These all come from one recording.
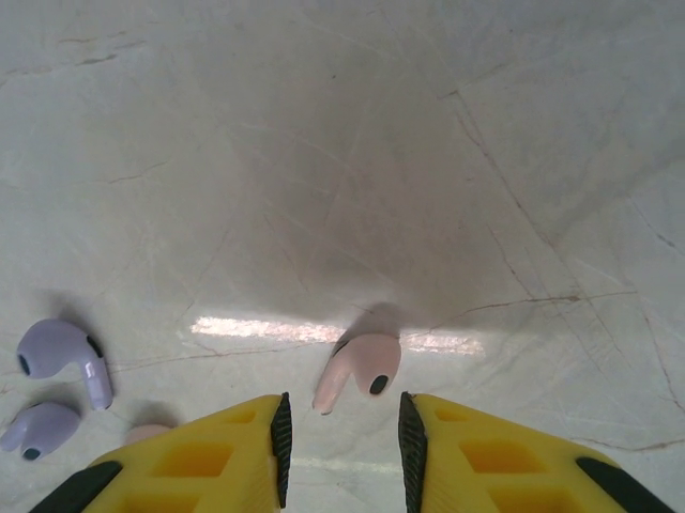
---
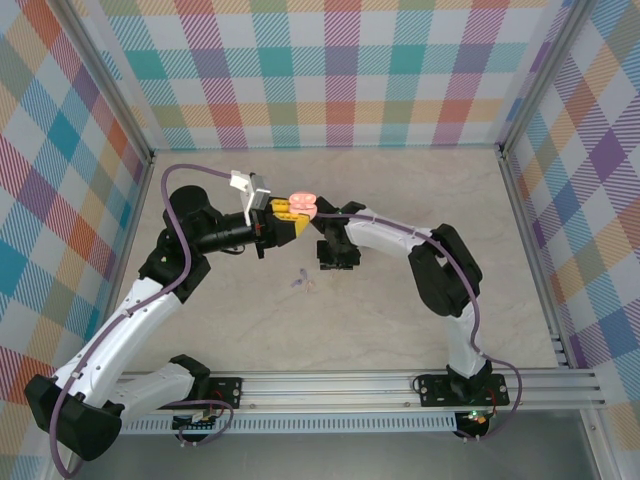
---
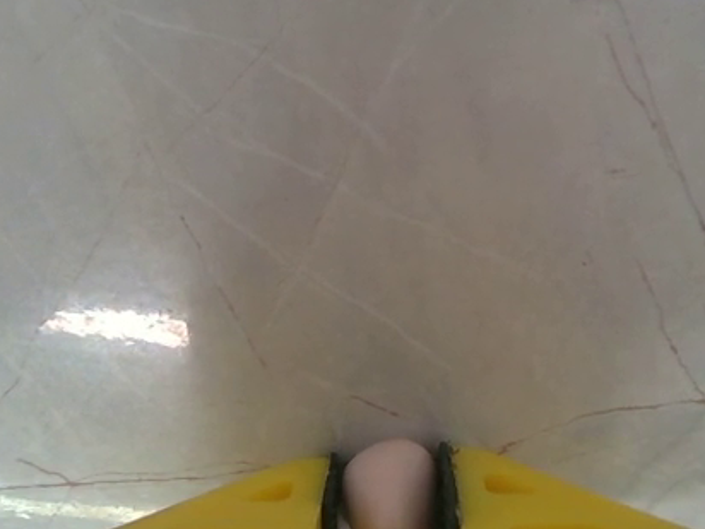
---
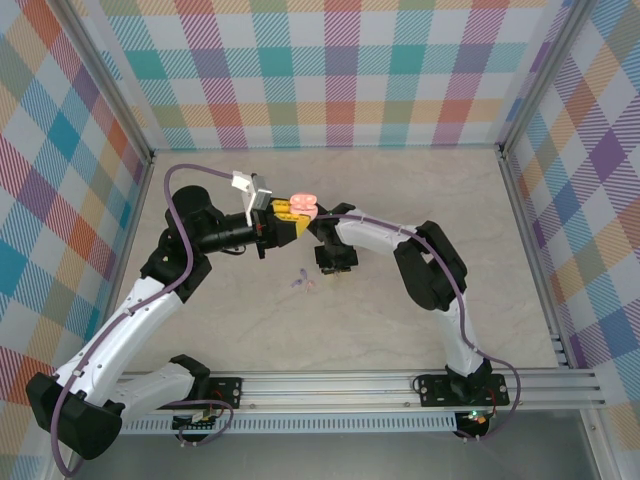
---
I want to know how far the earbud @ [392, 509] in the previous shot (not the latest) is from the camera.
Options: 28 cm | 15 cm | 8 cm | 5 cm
8 cm
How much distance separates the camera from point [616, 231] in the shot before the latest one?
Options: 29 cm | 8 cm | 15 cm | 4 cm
8 cm
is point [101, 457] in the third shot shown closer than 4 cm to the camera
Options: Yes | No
No
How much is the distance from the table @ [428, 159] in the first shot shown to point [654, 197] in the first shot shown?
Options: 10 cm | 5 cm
5 cm
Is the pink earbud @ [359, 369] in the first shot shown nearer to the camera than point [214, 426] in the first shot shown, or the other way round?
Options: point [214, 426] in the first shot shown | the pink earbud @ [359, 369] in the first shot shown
point [214, 426] in the first shot shown
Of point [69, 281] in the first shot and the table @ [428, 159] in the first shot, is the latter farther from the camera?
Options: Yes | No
No
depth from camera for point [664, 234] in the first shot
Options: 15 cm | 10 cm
10 cm
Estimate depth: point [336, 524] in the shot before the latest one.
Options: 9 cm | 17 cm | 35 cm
9 cm
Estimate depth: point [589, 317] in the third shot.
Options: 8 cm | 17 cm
8 cm
